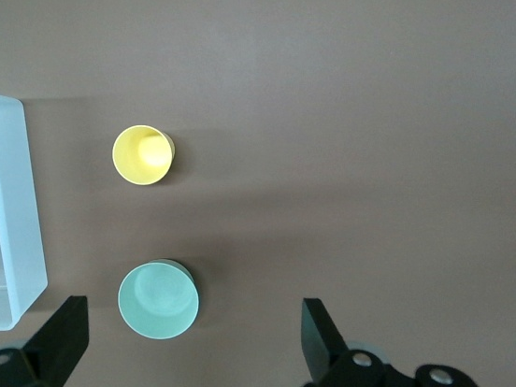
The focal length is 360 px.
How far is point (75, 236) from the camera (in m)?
0.576
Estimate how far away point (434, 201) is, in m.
0.540
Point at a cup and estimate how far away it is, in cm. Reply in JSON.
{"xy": [142, 155], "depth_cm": 53.5}
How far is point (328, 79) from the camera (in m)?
0.519
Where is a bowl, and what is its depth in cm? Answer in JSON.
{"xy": [158, 300], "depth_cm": 58.1}
